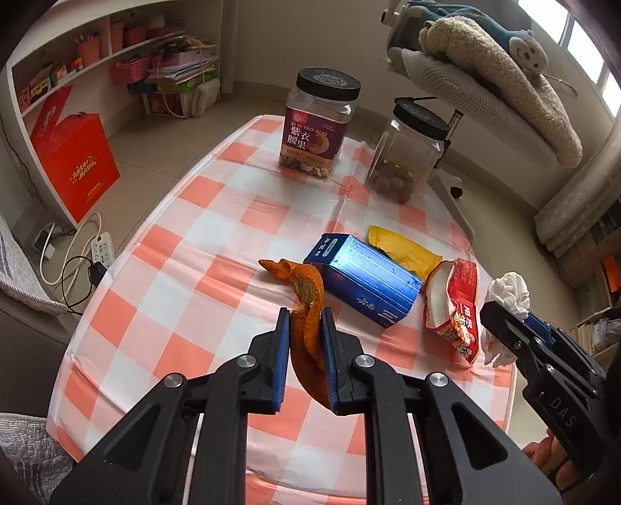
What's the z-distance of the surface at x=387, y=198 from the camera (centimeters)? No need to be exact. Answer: 39 centimeters
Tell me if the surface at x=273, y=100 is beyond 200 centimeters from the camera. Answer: No
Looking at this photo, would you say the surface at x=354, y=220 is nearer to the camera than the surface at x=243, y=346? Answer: No
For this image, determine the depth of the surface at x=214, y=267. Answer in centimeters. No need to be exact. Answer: 28 centimeters
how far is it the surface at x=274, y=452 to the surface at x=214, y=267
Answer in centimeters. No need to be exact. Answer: 22 centimeters
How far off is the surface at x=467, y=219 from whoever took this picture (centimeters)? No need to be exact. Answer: 85 centimeters
